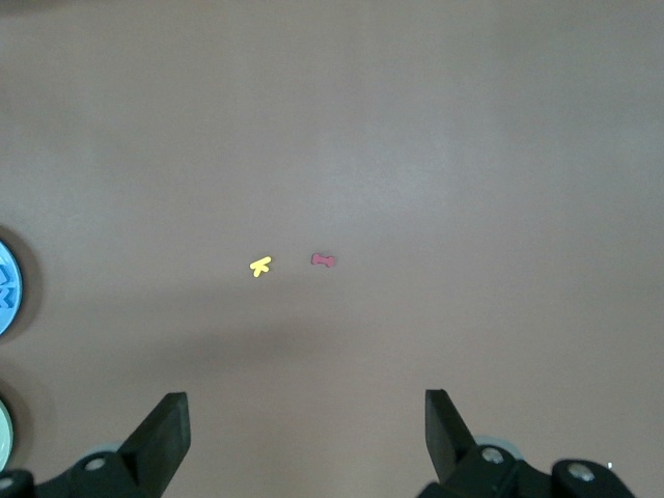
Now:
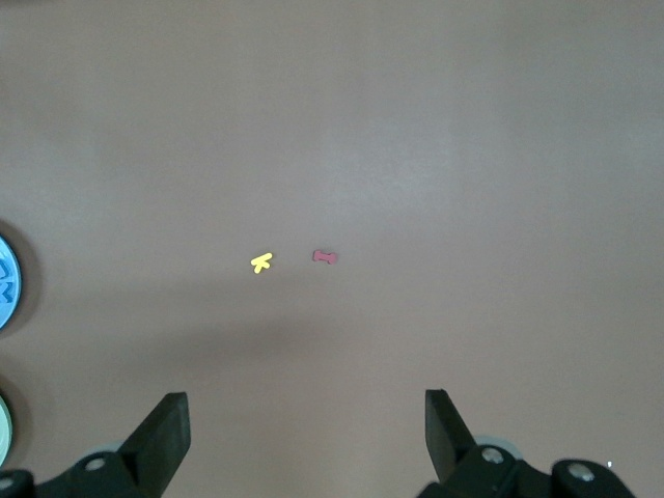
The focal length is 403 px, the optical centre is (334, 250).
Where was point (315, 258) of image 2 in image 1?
[314, 262]
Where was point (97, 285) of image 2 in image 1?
[97, 290]
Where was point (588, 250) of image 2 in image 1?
[585, 251]
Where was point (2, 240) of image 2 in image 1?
[3, 245]
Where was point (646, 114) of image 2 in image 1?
[641, 116]
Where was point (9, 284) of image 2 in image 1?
[10, 290]
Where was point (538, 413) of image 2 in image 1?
[538, 414]
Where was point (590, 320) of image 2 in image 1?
[588, 320]
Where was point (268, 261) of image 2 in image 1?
[267, 265]
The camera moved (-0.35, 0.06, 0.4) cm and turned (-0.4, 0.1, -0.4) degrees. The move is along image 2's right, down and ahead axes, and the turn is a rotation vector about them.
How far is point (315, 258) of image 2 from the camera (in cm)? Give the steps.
Same point in image 1: (314, 262)
Lens distortion: small
Without the rotation = (314, 262) rotated by (0.4, -0.1, 0.4) degrees = (313, 259)
Shift in x = 313 - 315 = -2 px, too small to triangulate
Depth ~ 61.6 cm
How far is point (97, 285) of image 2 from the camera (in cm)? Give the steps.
Same point in image 1: (97, 290)
Lens distortion: small
Without the rotation = (97, 290) rotated by (0.4, -0.1, 0.4) degrees = (96, 286)
Shift in x = 96 - 97 = -1 px, too small to triangulate
Depth ~ 61.2 cm
